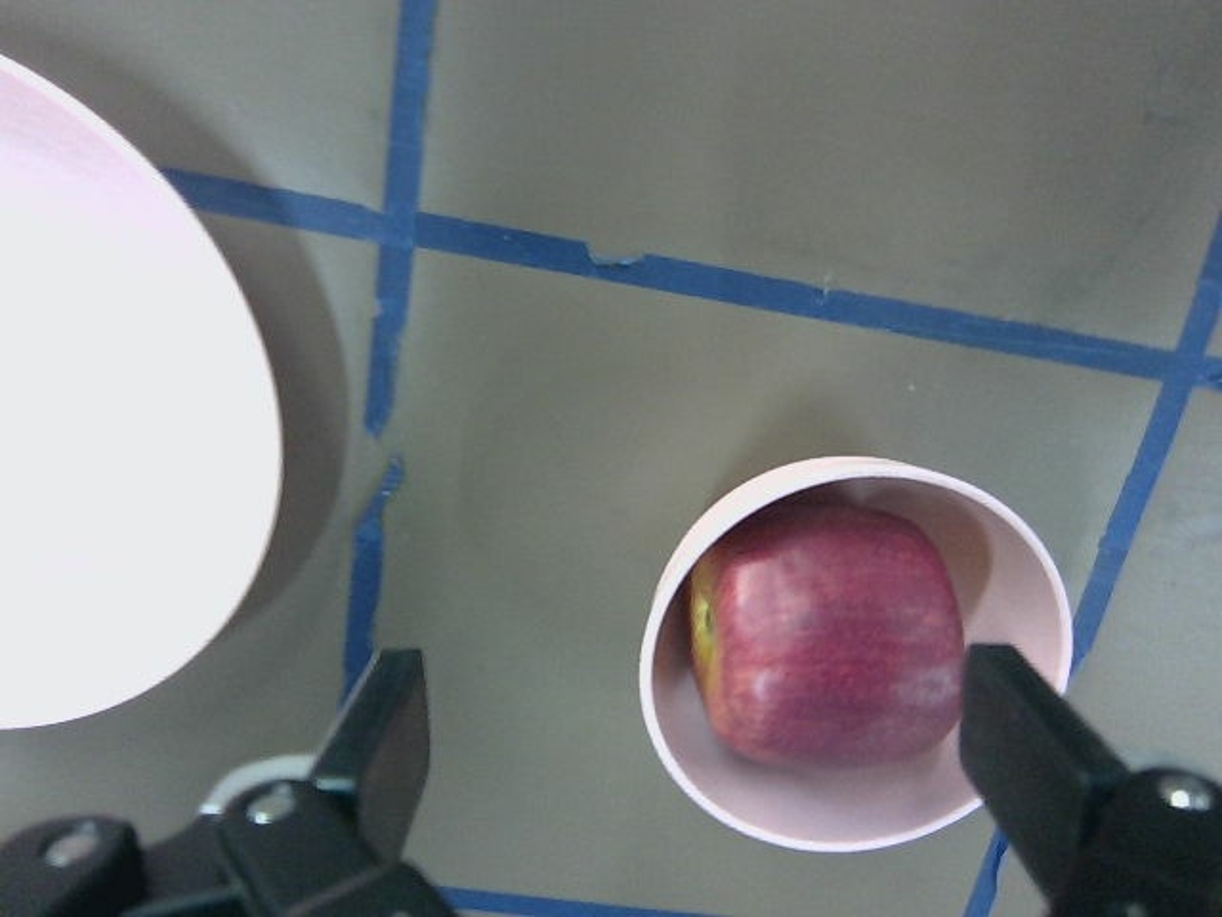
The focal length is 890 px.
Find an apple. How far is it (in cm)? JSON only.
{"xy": [821, 602], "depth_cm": 22.3}
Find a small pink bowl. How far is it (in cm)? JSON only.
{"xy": [1003, 574], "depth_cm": 25.7}
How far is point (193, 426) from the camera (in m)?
0.26
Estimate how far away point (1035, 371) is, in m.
0.28
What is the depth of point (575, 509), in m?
0.28
